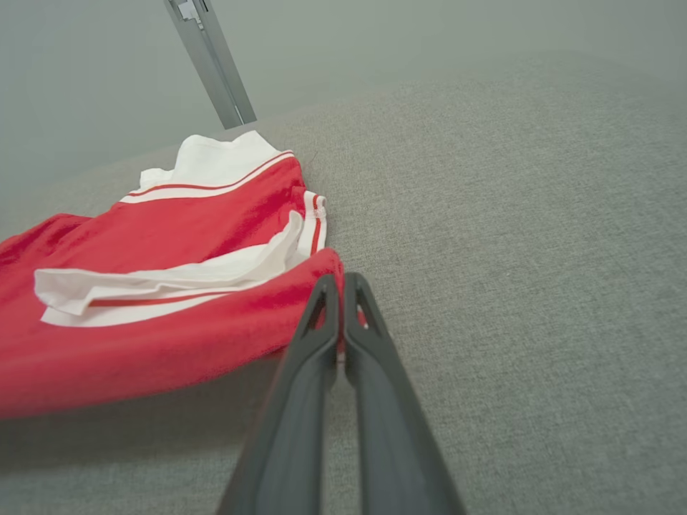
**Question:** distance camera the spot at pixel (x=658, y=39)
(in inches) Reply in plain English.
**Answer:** 27.0 in from the camera.

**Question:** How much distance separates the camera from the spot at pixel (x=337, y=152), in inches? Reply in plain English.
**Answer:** I'd say 11.8 in.

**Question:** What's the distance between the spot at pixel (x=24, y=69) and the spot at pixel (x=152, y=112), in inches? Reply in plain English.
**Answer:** It comes to 9.6 in.

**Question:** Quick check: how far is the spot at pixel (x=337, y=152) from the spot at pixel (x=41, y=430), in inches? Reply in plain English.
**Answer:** 10.6 in or so.

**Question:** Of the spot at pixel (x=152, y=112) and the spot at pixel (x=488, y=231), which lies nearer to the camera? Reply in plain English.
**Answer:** Closer: the spot at pixel (x=488, y=231)

